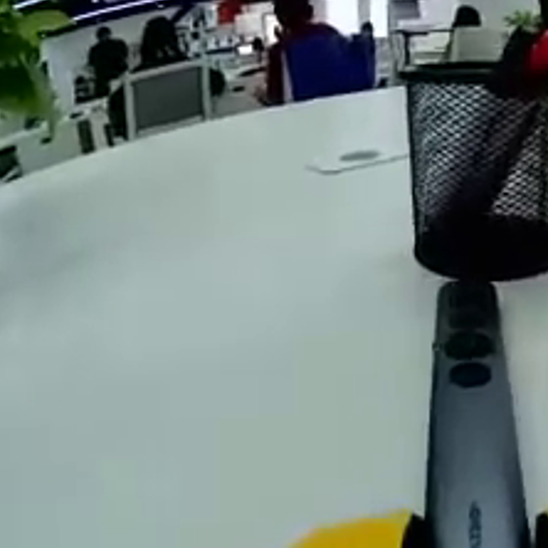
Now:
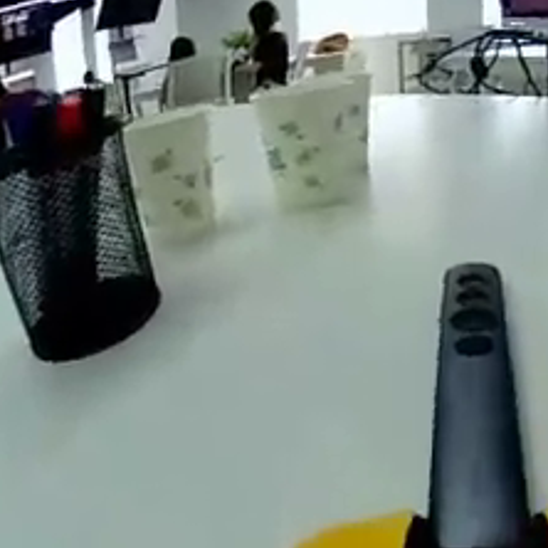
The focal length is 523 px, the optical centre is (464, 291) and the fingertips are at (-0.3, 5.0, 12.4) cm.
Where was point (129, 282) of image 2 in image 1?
[538, 222]
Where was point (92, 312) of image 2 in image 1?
[484, 241]
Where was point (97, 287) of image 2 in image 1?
[489, 220]
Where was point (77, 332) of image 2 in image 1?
[468, 255]
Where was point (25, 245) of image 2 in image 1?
[447, 158]
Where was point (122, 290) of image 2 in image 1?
[519, 229]
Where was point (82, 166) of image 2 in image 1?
[538, 102]
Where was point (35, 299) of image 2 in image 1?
[434, 212]
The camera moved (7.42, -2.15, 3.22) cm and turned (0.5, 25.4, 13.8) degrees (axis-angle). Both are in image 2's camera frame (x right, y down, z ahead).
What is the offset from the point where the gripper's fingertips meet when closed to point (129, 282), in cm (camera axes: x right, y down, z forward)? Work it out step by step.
Match in image 1: (538, 222)
Lens distortion: too large to triangulate
Depth by eye ≈ 20.5 cm
Right of the camera ≈ -15.5 cm
Down from the camera ≈ -0.4 cm
Offset = (right, down, depth) − fingertips = (-15.5, -0.4, 20.5) − (-0.3, 5.0, 12.4) = (-15.2, -5.4, 8.1) cm
Between the fingers? no
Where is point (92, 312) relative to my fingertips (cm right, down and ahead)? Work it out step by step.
Match in image 1: (484, 241)
Lens distortion: too large to triangulate
Depth by eye ≈ 19.0 cm
Right of the camera ≈ -16.6 cm
Down from the camera ≈ 0.9 cm
Offset = (right, down, depth) − fingertips = (-16.6, 0.9, 19.0) − (-0.3, 5.0, 12.4) = (-16.3, -4.1, 6.6) cm
Between the fingers? no
